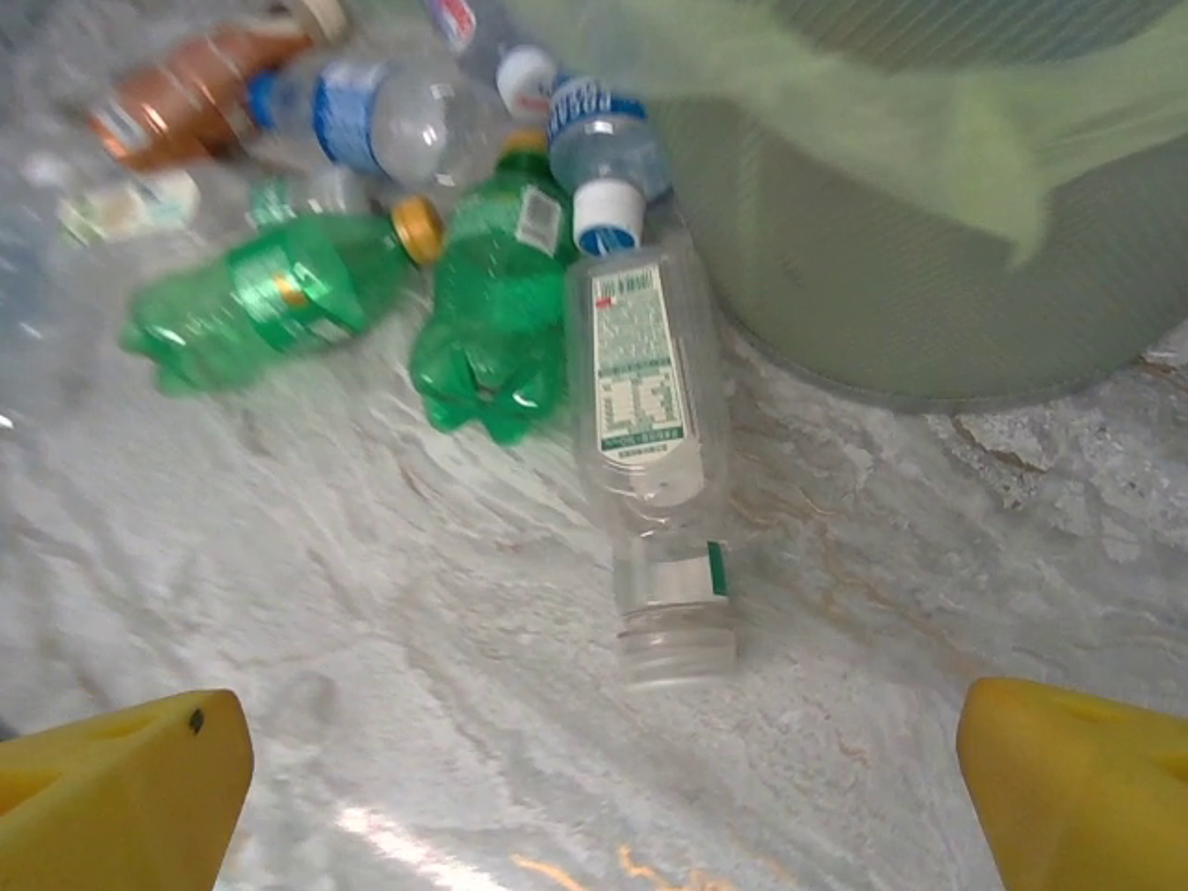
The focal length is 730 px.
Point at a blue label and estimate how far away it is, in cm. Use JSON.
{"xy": [348, 84], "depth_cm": 35.8}
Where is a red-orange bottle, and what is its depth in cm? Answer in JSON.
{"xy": [179, 110], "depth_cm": 40.6}
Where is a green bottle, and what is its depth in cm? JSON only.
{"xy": [489, 353], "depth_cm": 27.6}
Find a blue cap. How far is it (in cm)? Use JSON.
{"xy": [262, 84], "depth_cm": 40.6}
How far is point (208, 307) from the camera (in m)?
0.333
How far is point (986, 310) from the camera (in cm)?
20.4
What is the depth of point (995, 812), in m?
0.087
